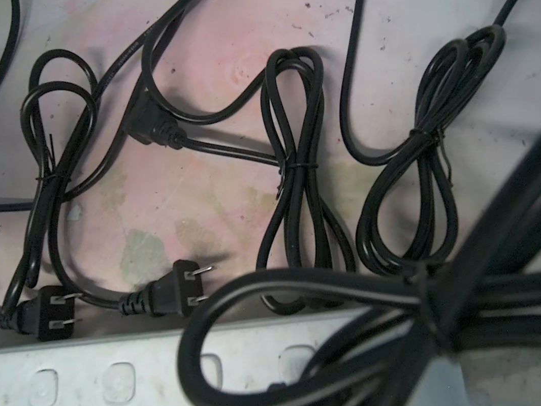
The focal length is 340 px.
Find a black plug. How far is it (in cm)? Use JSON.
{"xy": [42, 318], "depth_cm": 18.5}
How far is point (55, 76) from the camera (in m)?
0.251
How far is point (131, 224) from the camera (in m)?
0.207
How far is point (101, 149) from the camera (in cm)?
22.5
